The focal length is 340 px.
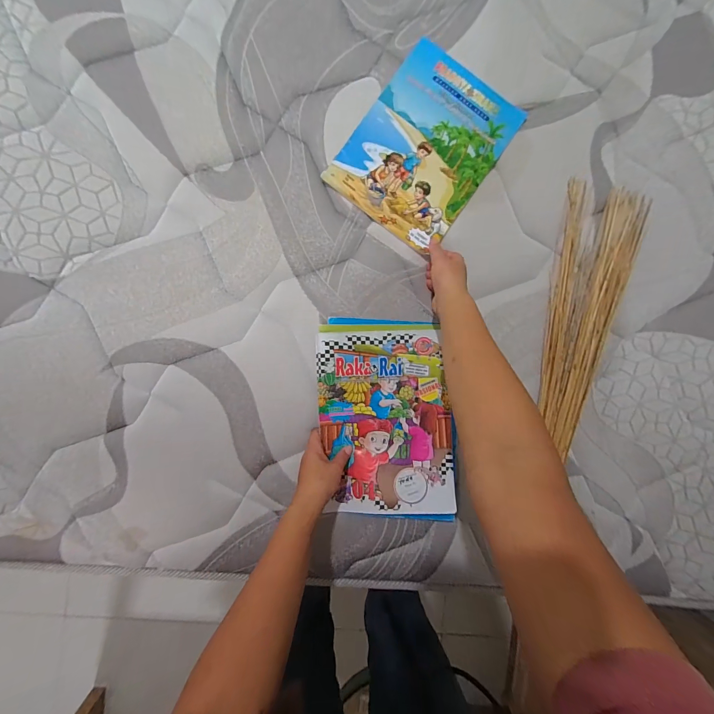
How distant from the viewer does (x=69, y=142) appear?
477 millimetres

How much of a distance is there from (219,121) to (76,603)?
1.42 metres

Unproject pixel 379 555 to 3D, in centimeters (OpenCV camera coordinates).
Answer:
(3.5, 30.9, 52.2)

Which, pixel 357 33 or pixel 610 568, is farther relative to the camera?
pixel 357 33

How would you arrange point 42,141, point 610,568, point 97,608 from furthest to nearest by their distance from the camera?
point 97,608
point 42,141
point 610,568

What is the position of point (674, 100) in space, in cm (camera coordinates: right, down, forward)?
(50.5, -40.8, 53.4)

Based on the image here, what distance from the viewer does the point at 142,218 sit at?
1.613 ft

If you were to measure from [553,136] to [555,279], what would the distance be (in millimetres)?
231

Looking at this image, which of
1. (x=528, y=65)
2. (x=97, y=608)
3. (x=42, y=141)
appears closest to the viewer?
(x=42, y=141)

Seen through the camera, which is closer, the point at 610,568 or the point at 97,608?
the point at 610,568

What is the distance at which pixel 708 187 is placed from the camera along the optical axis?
541mm

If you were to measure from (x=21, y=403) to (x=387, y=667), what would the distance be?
68.2cm

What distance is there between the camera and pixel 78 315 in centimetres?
48.2

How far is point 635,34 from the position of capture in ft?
1.76

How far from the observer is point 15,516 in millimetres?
479

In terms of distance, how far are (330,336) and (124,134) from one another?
416 millimetres

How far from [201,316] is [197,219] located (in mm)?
144

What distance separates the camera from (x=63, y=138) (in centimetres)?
47.8

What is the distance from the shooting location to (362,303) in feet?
1.70

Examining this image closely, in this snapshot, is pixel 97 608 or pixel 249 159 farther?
pixel 97 608

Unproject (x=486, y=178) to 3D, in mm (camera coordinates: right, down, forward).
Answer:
(206, -283, 531)

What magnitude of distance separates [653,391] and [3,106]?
1065 mm

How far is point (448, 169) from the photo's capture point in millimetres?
523
